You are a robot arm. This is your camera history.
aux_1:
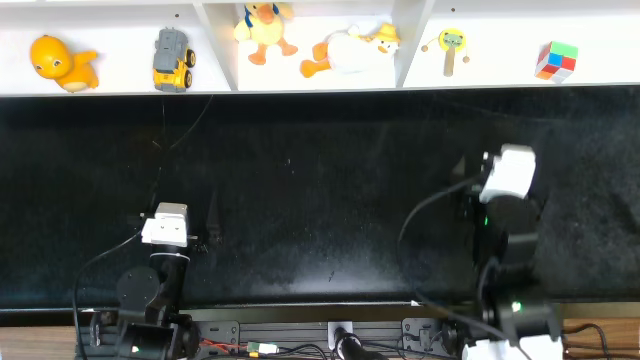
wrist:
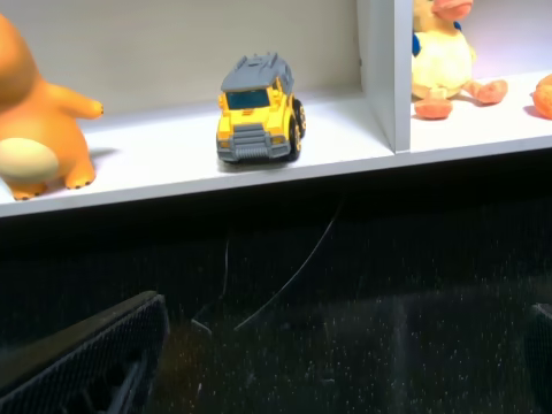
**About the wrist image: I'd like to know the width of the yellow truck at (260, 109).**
67 millimetres

